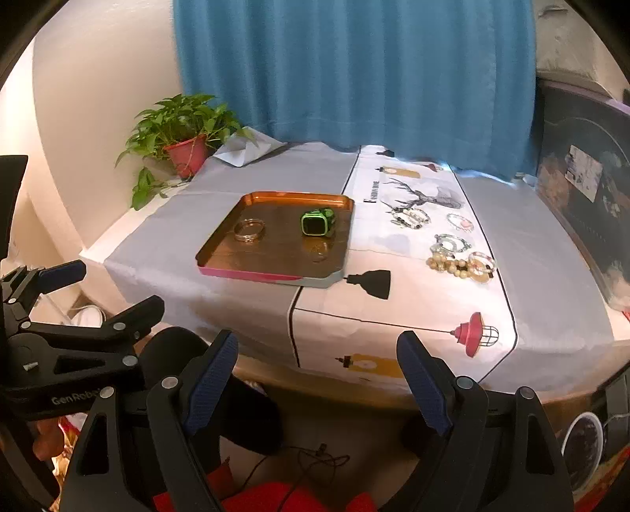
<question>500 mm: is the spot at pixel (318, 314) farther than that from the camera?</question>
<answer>No.</answer>
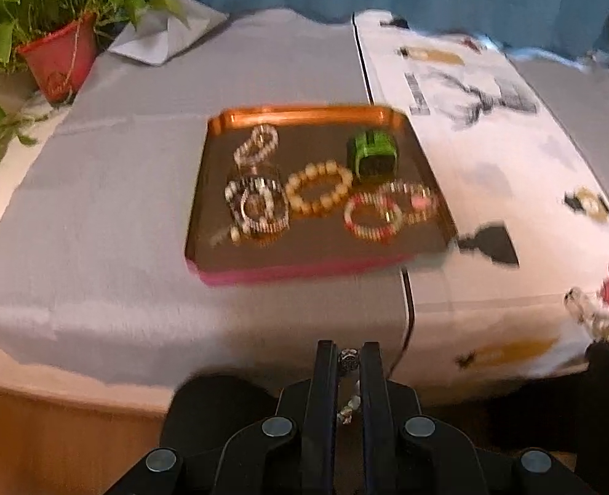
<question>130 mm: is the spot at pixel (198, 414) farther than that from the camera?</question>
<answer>Yes.</answer>
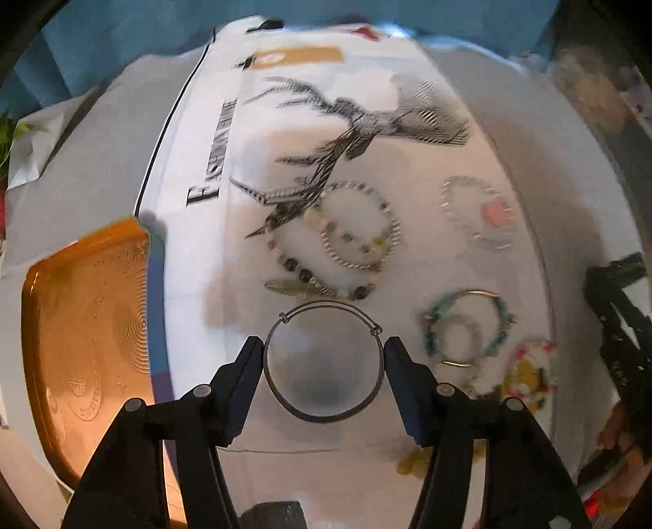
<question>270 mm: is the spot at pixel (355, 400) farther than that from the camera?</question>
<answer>No.</answer>
